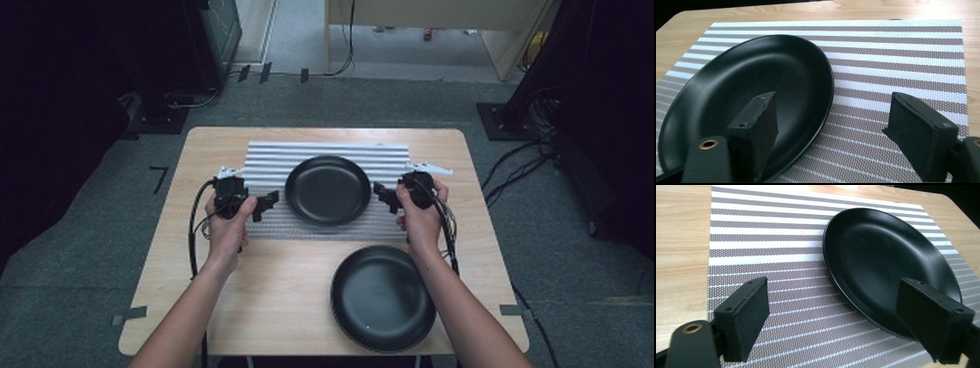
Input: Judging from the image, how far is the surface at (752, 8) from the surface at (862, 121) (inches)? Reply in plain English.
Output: The estimated distance from the surface at (862, 121) to the surface at (752, 8) is 13.7 inches.
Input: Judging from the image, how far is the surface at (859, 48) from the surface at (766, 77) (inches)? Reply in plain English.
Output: The estimated distance from the surface at (766, 77) to the surface at (859, 48) is 5.2 inches.
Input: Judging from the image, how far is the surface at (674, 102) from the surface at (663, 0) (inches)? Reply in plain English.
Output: The estimated distance from the surface at (663, 0) to the surface at (674, 102) is 44.5 inches.
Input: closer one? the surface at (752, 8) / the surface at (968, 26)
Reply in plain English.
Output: From the camera's viewpoint, the closer of the surface at (752, 8) and the surface at (968, 26) is the surface at (968, 26).
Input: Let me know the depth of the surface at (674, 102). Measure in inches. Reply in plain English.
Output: Looking through the camera, the surface at (674, 102) is about 9.5 inches away.
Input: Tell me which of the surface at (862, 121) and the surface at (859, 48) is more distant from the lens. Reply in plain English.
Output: Of the surface at (862, 121) and the surface at (859, 48), the one with the larger depth is the surface at (859, 48).
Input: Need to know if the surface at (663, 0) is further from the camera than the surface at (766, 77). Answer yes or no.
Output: Yes
